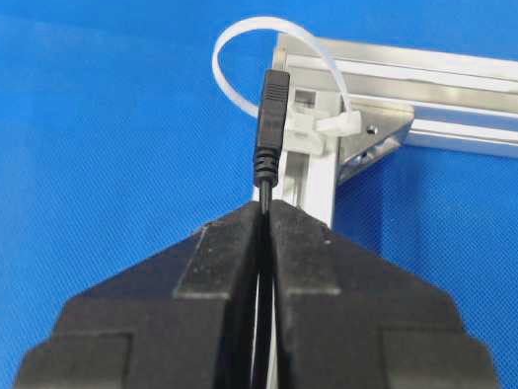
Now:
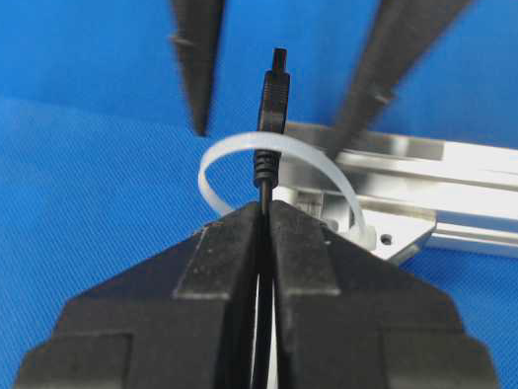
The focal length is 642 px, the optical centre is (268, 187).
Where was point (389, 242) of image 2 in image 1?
[372, 132]
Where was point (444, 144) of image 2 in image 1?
[424, 54]
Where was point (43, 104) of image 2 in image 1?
[76, 23]
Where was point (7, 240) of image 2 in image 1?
[47, 133]
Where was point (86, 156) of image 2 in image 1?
[114, 67]
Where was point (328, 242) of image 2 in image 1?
on the gripper
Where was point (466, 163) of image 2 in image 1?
[442, 69]
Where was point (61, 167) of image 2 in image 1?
[92, 75]
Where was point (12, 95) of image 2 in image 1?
[48, 15]
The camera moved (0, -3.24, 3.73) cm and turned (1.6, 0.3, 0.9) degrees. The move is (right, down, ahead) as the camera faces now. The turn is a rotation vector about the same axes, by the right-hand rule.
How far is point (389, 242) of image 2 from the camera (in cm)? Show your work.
Match in image 1: (372, 132)
Lens distortion: small
Without the rotation = (372, 132) rotated by (-1.6, -0.3, -0.9) degrees = (368, 148)
Parallax in y = 148 - 242 = -94 px
Pixels from centre = 148 - 187 = -39 px
Depth = (focal length × move down - pixels from centre × move ahead) / parallax = (642 × (-3.24) - (-39) × 3.73) / (-94) = (-2080.08 - (-145.47)) / (-94) = -1934.61 / (-94) = 20.6 cm
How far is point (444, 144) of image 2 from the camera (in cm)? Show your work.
Match in image 1: (424, 54)
Lens distortion: small
Without the rotation = (424, 54) rotated by (-1.6, -0.3, -0.9) degrees = (418, 70)
Parallax in y = 70 - 144 = -74 px
Pixels from centre = 70 - 187 = -117 px
Depth = (focal length × move down - pixels from centre × move ahead) / parallax = (642 × (-3.24) - (-117) × 3.73) / (-74) = (-2080.08 - (-436.41)) / (-74) = -1643.67 / (-74) = 22.2 cm
